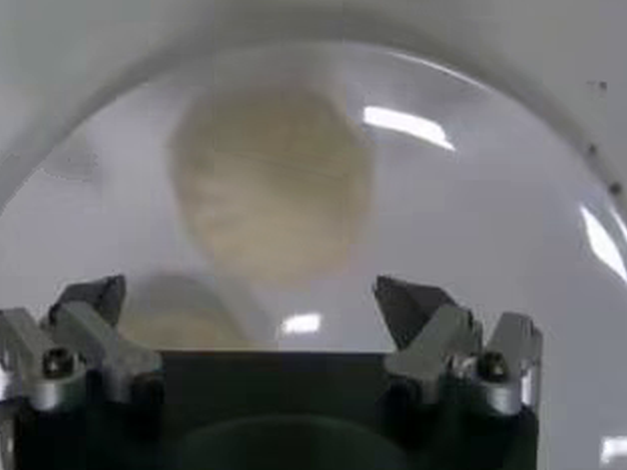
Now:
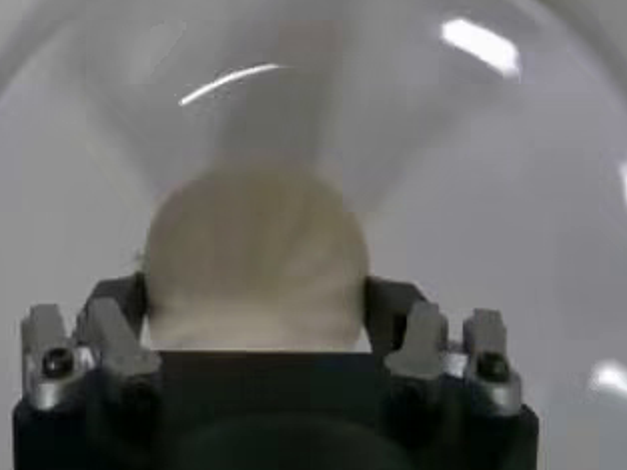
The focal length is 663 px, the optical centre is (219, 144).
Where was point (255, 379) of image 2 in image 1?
on the gripper
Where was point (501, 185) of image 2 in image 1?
[476, 242]
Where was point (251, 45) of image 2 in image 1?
[217, 158]
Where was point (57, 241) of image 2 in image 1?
hidden
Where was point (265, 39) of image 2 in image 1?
[229, 150]
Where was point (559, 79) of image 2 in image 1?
[505, 134]
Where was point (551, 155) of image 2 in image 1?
[515, 205]
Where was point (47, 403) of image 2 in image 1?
on the gripper
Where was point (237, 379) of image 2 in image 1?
on the gripper
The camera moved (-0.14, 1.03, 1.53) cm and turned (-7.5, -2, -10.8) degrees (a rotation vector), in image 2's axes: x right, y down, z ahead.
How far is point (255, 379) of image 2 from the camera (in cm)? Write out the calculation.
Match in image 1: it moves with the camera, so can't triangulate
Depth ≈ 16.0 cm
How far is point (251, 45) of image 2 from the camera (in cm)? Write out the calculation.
Match in image 1: (217, 158)
Lens distortion: small
Without the rotation = (217, 158) rotated by (7.5, 2, 10.8) degrees = (246, 73)
Parallax in y = 73 - 45 = 28 px
Pixels from centre = 73 - 144 = -71 px
Depth = (focal length × move down - pixels from centre × move ahead) / parallax = (663 × 1.03 - (-71) × 1.53) / 28 = (682.89 - (-108.63)) / 28 = 791.52 / 28 = 28.3 cm
